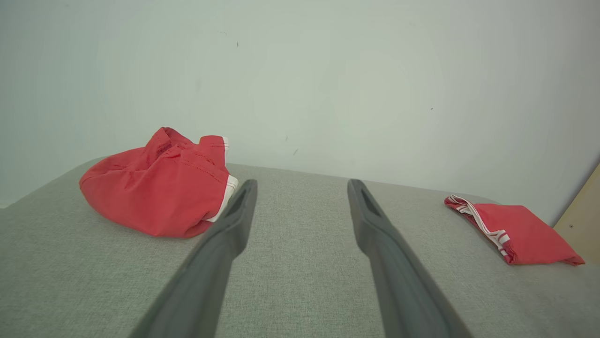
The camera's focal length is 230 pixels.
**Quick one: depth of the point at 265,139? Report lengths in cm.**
60.5 cm

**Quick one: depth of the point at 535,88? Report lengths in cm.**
66.8 cm

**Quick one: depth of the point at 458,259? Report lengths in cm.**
33.4 cm

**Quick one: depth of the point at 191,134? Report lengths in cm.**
56.9 cm

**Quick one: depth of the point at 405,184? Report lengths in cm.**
73.4 cm

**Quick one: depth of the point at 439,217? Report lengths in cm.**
44.5 cm

